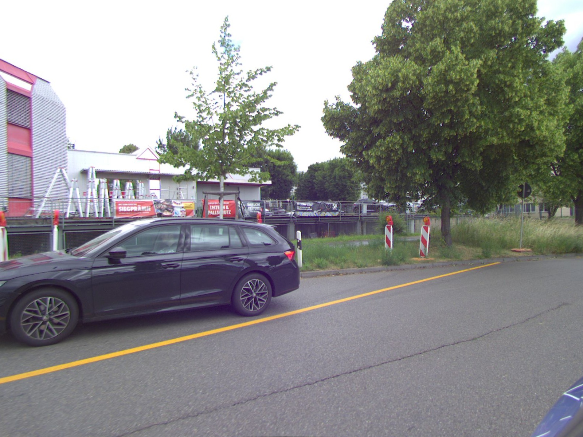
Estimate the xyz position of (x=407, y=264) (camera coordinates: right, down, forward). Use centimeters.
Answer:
(354, 136, 1110)

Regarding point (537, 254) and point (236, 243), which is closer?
point (236, 243)

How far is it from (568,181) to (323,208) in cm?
1442

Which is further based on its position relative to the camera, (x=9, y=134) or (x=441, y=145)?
(x=9, y=134)

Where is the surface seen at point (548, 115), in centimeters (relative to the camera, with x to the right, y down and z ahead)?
(832, -321, 1185)

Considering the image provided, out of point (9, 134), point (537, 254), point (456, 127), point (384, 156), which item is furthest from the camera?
point (9, 134)

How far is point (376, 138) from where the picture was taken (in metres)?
14.6

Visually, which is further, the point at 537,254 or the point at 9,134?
the point at 9,134

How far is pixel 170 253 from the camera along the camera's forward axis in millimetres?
4921

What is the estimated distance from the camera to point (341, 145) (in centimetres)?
1462

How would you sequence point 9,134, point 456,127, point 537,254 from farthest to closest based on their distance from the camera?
point 9,134 > point 537,254 > point 456,127

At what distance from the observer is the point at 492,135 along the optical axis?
11681 mm

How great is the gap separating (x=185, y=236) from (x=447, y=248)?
10.2 metres

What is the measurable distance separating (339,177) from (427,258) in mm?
53820

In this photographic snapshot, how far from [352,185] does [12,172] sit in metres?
54.0

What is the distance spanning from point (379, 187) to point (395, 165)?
80.0 inches

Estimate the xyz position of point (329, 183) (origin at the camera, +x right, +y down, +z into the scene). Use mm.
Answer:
(7133, -6241, 67055)

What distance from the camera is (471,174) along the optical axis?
49.9 ft

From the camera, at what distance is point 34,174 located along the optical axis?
1730cm

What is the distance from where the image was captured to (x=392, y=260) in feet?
35.8

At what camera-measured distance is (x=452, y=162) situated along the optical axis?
562 inches

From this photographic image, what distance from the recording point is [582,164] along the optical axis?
21.2m

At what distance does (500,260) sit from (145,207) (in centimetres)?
1541
